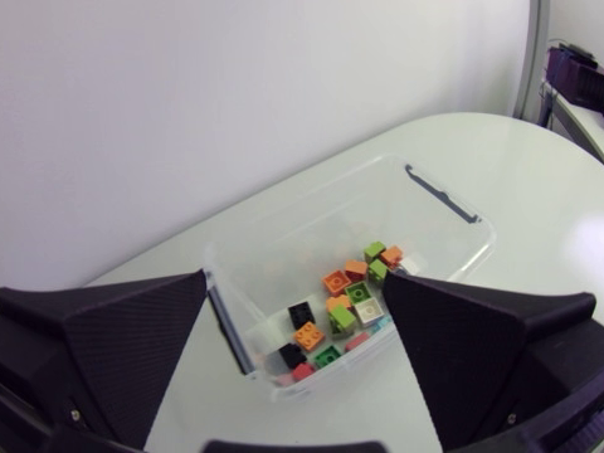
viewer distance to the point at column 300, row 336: 37 centimetres
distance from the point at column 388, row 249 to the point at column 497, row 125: 61 centimetres
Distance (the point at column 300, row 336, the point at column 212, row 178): 35 centimetres
